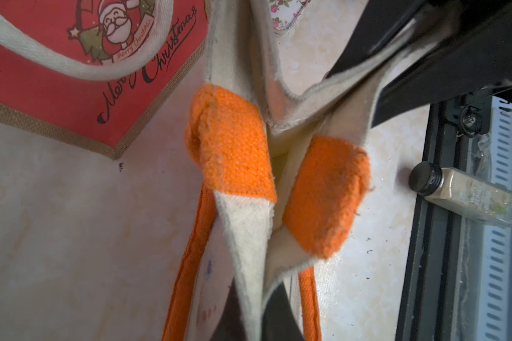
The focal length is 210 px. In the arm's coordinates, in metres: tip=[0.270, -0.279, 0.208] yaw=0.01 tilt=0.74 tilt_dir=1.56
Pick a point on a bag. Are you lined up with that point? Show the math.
Bag: at (109, 24)
Spot straight below the gripper: (250, 225)
Gap right in the picture ≈ -0.143 m
Gap up in the picture ≈ 0.190 m
Picture right, in the arm's axes = (cos(yaw), sin(yaw)) = (cos(0.01), sin(0.01)) = (1.000, 0.010)
Picture up, in the arm's axes = (-sin(yaw), cos(yaw)) = (-0.010, 1.000)
Move = gap right × picture right + gap up × picture up = -0.143 × (1.000, 0.010) + 0.190 × (-0.010, 1.000) = (-0.145, 0.189) m
Target = tip + move = (0.270, -0.279) + (-0.145, 0.189) = (0.125, -0.090) m
Distance to move = √((-0.145)² + 0.189²) = 0.238 m
Lined up (within 0.02 m)? 0.238 ≥ 0.02, so no
